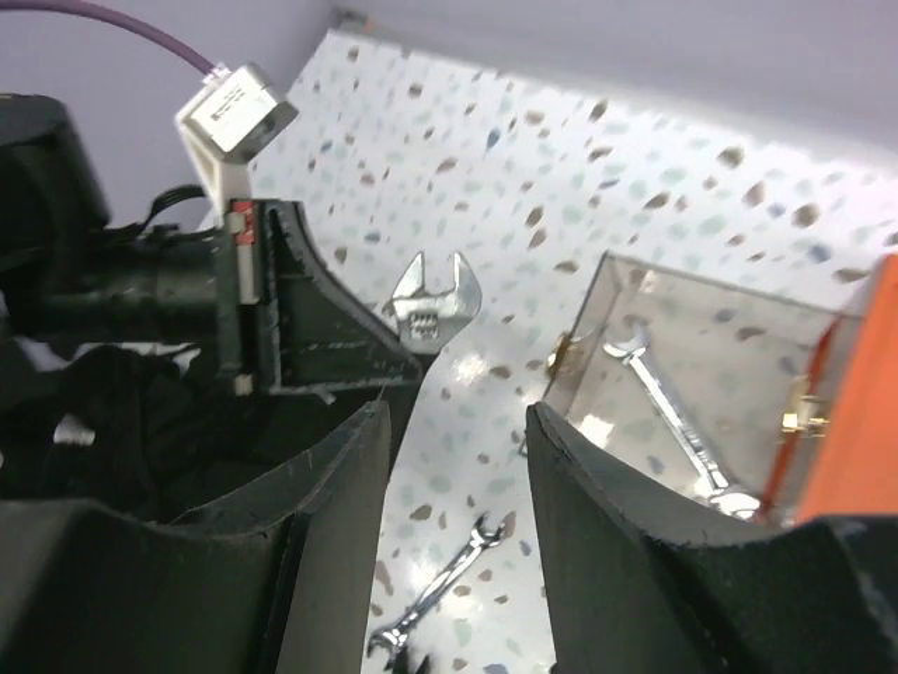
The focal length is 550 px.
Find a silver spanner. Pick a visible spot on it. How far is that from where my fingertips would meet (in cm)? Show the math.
Where the fingertips would meet: pixel (455, 412), depth ≈ 14.9 cm
Silver spanner: pixel (390, 638), depth ≈ 43.4 cm
Forward = object depth − fingertip depth = 43.4 − 14.9 = 28.5 cm
Right of the fingertips ≈ -5.4 cm
Down from the fingertips ≈ 21.3 cm
Total distance = √(forward² + right² + down²) = √(28.5² + (-5.4)² + 21.3²) = 36.0 cm
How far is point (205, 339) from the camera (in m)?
0.29
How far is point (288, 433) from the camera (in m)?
0.52
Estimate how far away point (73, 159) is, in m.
0.24
